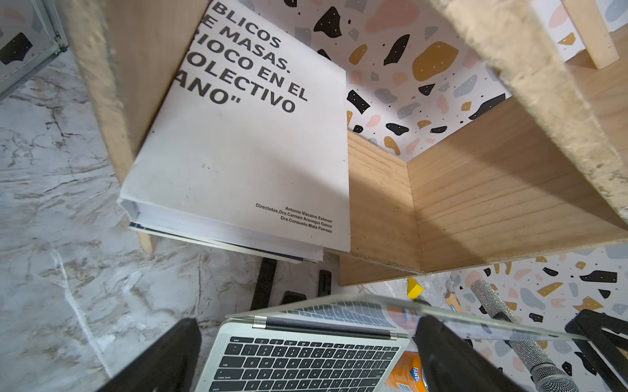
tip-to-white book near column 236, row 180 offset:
Left 50 mm / up 34 mm / forward 79 mm
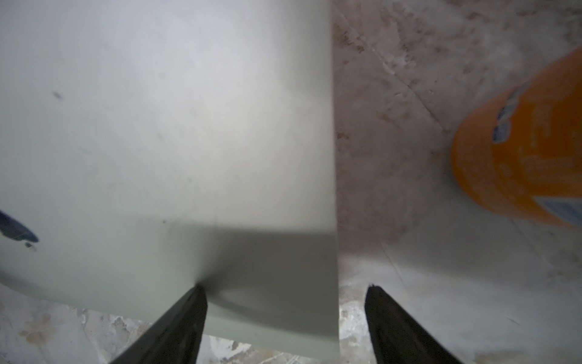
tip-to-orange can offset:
Right 87 mm / up 60 mm / forward 12 mm
